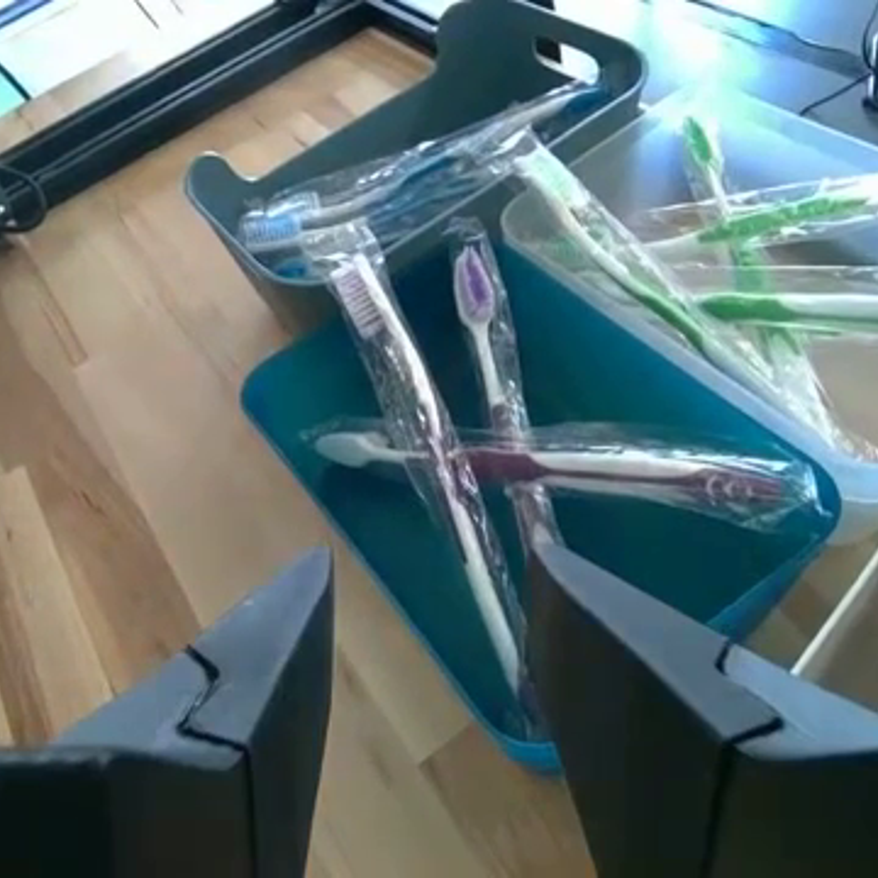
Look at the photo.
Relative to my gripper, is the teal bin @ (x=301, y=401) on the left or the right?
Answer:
Left.
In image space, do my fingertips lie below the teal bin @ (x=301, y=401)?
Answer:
Yes.
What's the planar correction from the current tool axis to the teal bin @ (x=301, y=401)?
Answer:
Left by 3.8 cm and down by 4.5 cm.
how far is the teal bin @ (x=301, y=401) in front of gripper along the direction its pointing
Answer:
21.8 cm.
